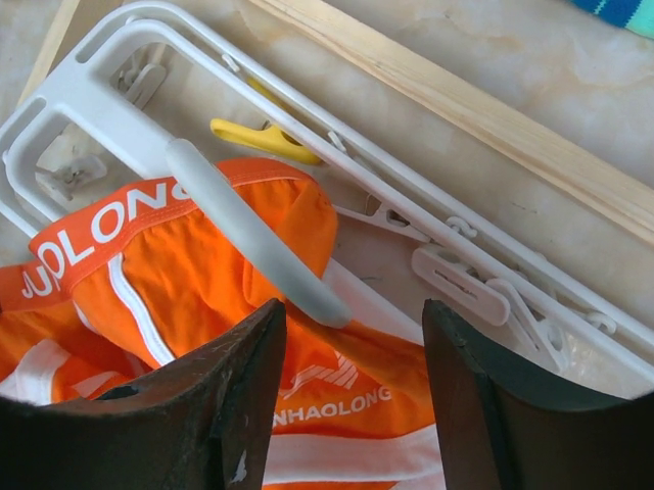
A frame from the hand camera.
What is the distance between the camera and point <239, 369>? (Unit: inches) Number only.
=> 3.7
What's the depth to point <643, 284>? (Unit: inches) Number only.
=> 7.2
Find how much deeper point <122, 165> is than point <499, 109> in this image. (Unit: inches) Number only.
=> 4.8
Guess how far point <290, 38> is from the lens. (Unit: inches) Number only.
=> 9.5
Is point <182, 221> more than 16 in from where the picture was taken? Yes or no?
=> no
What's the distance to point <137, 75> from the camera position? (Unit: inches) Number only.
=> 10.6
